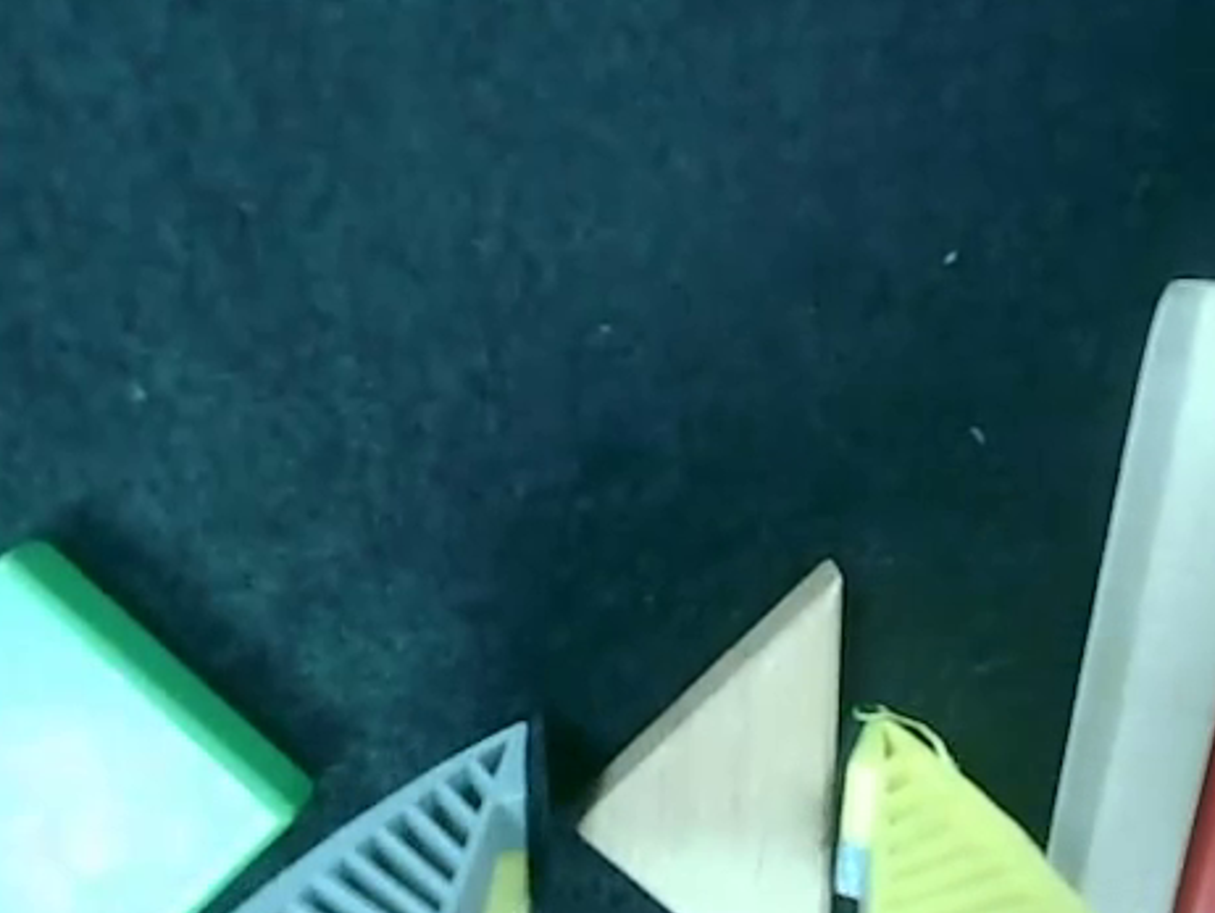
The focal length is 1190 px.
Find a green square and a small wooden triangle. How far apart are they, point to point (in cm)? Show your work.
Green square: pixel (38, 782), depth ~ 10.8 cm
Small wooden triangle: pixel (727, 793), depth ~ 11.5 cm
Gap in the image plane ~ 6.3 cm
Depth gap = 11.5 - 10.8 = 0.7 cm
Distance = sqrt(gap in the image plane**2 + depth gap**2) = sqrt(6.3**2 + 0.7**2) = 6.3 cm
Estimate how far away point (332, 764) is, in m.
0.12
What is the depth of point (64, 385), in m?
0.11
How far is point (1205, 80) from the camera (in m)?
0.10
